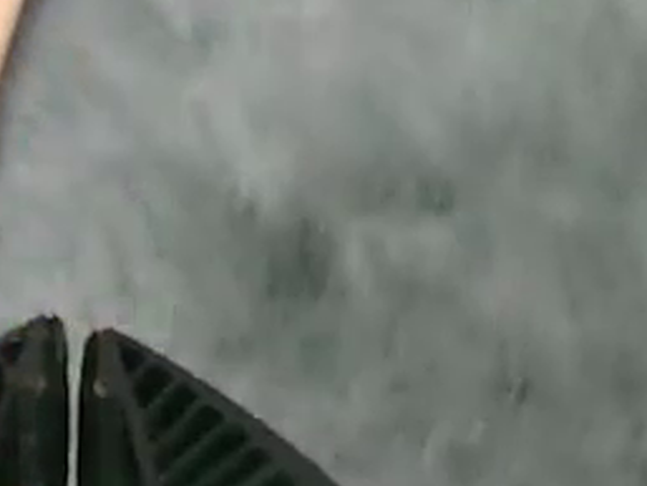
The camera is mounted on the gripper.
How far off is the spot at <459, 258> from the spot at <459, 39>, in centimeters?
about 3.9 centimeters
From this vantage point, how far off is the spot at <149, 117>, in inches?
about 7.6 inches
